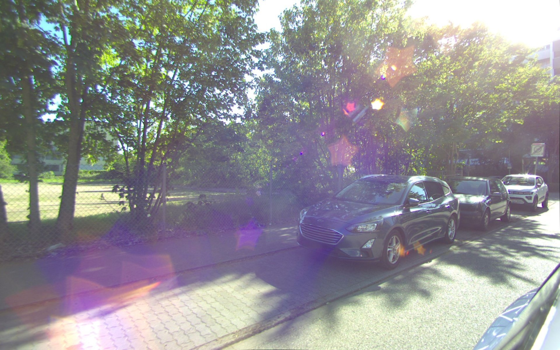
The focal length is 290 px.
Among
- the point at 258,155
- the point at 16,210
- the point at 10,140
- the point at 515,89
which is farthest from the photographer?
the point at 258,155

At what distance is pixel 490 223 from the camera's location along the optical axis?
7.97 meters

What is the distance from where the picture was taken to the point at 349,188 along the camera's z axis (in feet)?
20.5

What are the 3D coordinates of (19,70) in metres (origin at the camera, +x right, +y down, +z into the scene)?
(-3.90, -1.48, 4.40)

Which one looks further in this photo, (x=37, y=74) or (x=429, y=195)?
(x=429, y=195)

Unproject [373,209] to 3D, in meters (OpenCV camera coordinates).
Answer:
(1.61, 0.60, 4.79)

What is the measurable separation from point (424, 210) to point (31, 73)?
7.12 m

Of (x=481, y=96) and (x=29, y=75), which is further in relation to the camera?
(x=481, y=96)

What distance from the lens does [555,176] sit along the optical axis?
32925 mm

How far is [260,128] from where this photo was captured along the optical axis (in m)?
12.0

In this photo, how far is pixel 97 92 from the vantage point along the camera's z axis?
6861 millimetres

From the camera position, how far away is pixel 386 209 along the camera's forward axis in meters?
4.84

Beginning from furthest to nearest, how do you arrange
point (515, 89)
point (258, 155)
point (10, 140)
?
point (258, 155)
point (515, 89)
point (10, 140)

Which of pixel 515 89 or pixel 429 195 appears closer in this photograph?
pixel 429 195

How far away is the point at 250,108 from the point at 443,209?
233 inches

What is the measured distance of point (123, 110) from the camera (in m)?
7.84

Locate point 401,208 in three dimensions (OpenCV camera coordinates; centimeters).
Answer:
(217, 62, 501)

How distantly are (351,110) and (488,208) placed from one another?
4772mm

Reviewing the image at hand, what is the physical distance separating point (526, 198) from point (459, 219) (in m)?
8.10

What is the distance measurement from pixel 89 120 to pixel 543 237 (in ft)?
38.2

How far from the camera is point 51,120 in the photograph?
7.53 metres

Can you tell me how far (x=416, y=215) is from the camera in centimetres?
511

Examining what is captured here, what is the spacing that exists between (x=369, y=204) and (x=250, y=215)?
336 centimetres
